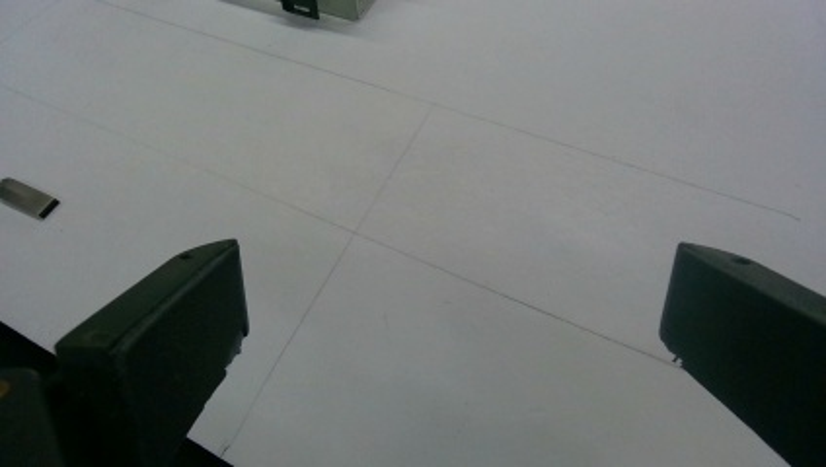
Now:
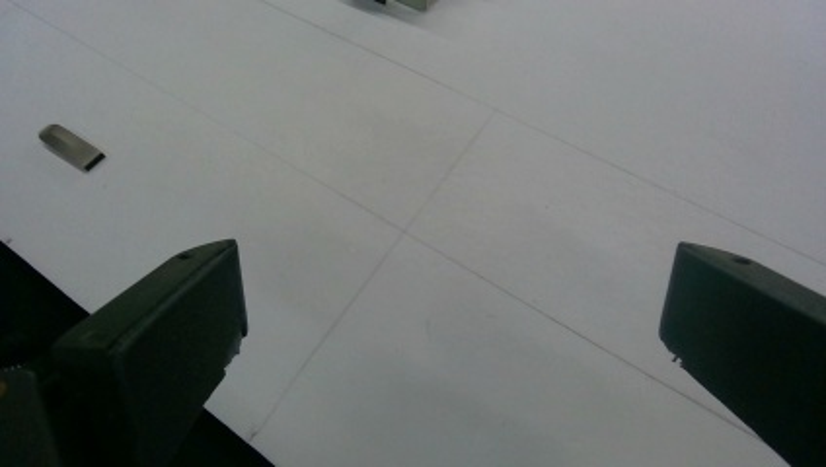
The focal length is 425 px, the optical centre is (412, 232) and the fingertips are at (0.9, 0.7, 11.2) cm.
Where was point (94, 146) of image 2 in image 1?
[47, 193]
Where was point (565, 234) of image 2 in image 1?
[512, 213]
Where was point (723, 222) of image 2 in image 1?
[663, 180]
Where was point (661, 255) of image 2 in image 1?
[607, 221]
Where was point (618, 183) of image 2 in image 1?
[559, 158]
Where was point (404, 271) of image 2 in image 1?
[358, 270]
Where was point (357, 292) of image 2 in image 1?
[315, 297]
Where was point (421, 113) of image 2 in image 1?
[362, 118]
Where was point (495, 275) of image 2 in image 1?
[447, 262]
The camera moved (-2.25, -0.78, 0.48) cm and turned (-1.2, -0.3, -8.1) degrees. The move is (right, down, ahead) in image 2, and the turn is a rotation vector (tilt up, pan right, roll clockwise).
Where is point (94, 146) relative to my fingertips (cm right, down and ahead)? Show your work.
Match in image 1: (47, 193)
Lens distortion: small
Without the rotation = (47, 193) rotated by (1.2, 0.3, 8.1) degrees = (59, 133)
Shift in x = 59 - 94 = -35 px
Pixels from centre = 59 - 412 = -353 px
Depth = (focal length * move right - pixels from centre * move ahead) / shift = (425 * (-2.25) - (-353) * 0.48) / (-35) = (-956.25 - (-169.44)) / (-35) = -786.81 / (-35) = 22.5 cm
Right of the camera ≈ -17.0 cm
Down from the camera ≈ -4.7 cm
Offset = (right, down, depth) - fingertips = (-17.0, -4.7, 22.5) - (0.9, 0.7, 11.2) = (-17.9, -5.4, 11.3) cm
Would closing now pinch that exact spot? no
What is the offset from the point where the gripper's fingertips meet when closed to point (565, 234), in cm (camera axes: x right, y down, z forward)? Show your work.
Match in image 1: (512, 213)
Lens distortion: small
Without the rotation = (512, 213) rotated by (1.2, 0.3, 8.1) degrees = (517, 219)
Shift in x = 517 - 565 = -48 px
Pixels from centre = 517 - 412 = 105 px
Depth = (focal length * move right - pixels from centre * move ahead) / shift = (425 * (-2.25) - 105 * 0.48) / (-48) = (-956.25 - 50.4) / (-48) = -1006.65 / (-48) = 21.0 cm
Right of the camera = (x - centre x) * depth / focal length = (565 - 412) * 21.0 / 425 = 7.6 cm
Down from the camera = (y - centre y) * depth / focal length = (234 - 232) * 21.0 / 425 = 0.1 cm
Offset = (right, down, depth) - fingertips = (7.6, 0.1, 21.0) - (0.9, 0.7, 11.2) = (6.7, -0.6, 9.8) cm
Would closing now pinch that exact spot? no
